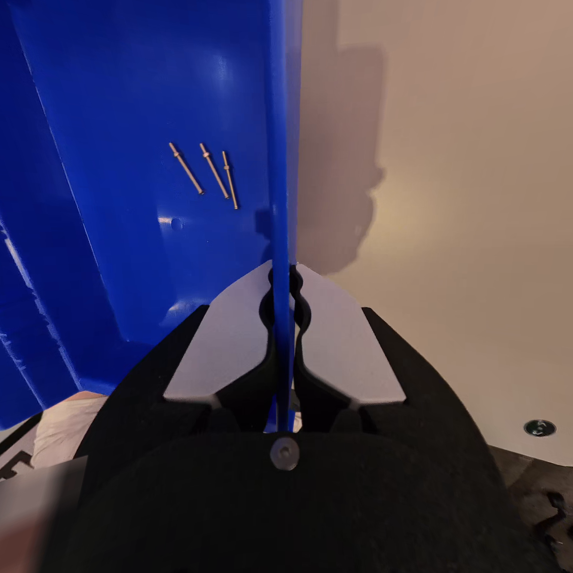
I'd like the distance from the camera to the spot at (257, 158).
Options: 24.5 centimeters | 9.3 centimeters | 5.7 centimeters | 15.1 centimeters

15.1 centimeters

Of the spot at (236, 311) and the spot at (49, 63), which sits deeper in the scene?
Options: the spot at (236, 311) | the spot at (49, 63)

the spot at (49, 63)

Answer this for the image: the spot at (472, 265) closer to the camera than the spot at (337, 377)?
Options: Yes | No

No

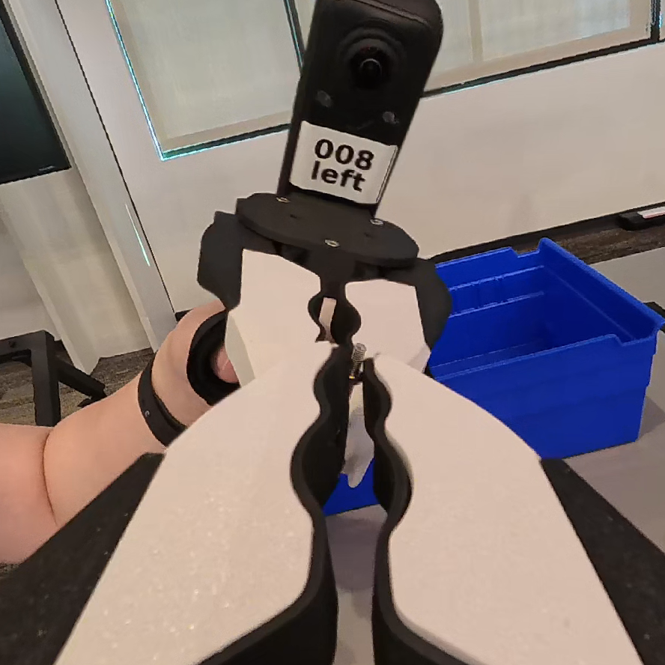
I'd like the distance from the camera to the spot at (123, 446).
Options: 37.4 centimeters | 81.0 centimeters | 379.9 centimeters | 175.4 centimeters

37.4 centimeters

Of the spot at (564, 383) and the spot at (163, 188), which sits deeper in the scene?
Options: the spot at (564, 383) | the spot at (163, 188)

the spot at (163, 188)

Answer this for the image: the spot at (106, 535) closer to the camera than the spot at (336, 501)?
Options: Yes | No

Yes

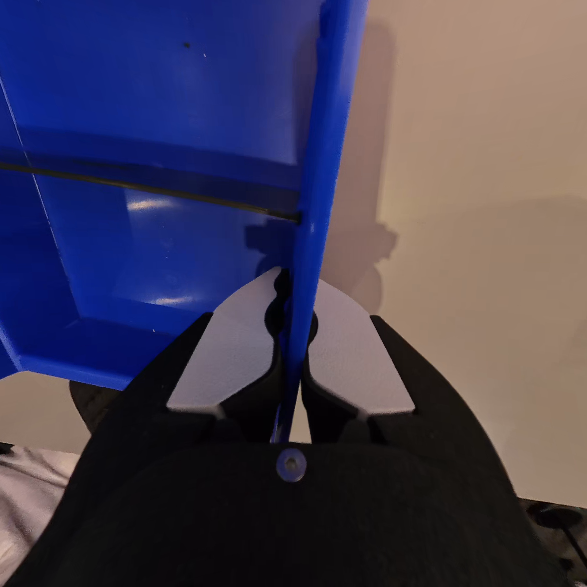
I'd like the distance from the camera to the spot at (67, 80).
Options: 13.9 centimeters | 6.5 centimeters

13.9 centimeters

Of the spot at (134, 325) and the spot at (300, 341), which sits deeper in the scene?
Options: the spot at (134, 325) | the spot at (300, 341)

the spot at (134, 325)

Answer this for the image: the spot at (34, 355) closer to the camera than the spot at (393, 373)?
Options: Yes | No

No

